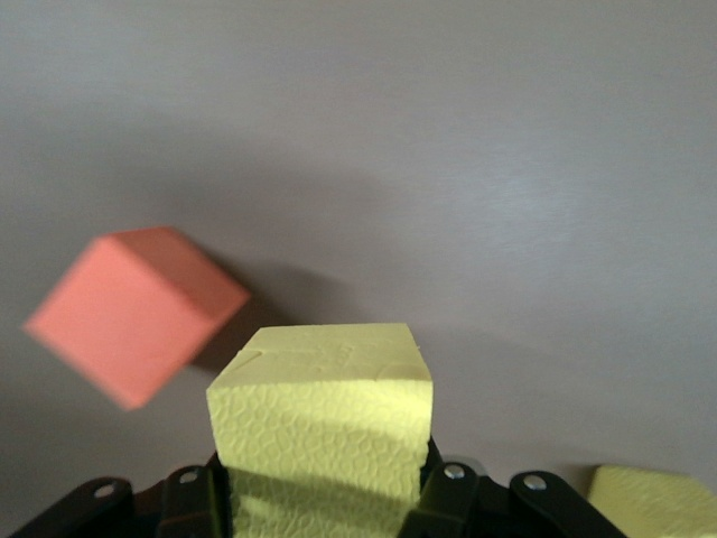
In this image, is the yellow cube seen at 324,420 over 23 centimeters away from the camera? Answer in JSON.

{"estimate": false}

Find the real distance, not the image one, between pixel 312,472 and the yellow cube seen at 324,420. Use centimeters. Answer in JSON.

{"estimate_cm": 1.7}

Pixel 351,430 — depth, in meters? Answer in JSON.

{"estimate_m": 0.120}

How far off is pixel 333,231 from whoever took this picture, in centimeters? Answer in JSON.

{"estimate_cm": 24.3}

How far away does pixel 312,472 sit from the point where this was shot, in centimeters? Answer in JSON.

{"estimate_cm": 12.3}

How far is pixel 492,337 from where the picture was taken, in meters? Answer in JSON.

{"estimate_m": 0.252}

